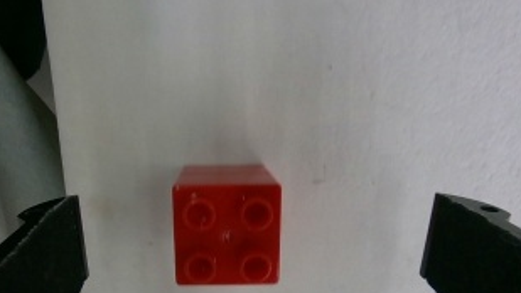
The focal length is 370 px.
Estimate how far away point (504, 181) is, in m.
0.15
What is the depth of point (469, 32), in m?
0.14
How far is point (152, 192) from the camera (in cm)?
14.5
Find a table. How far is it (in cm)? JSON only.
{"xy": [403, 95], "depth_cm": 14.1}
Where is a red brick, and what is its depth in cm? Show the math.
Position in the image: (225, 224)
Edge pixels: (174, 225), (280, 225)
Span in the image = 280 − 174 = 106 px
True span ≈ 3.1 cm
Distance from the camera = focal length × true span ÷ span in the image = 370 × 3.1 ÷ 106 = 10.8 cm
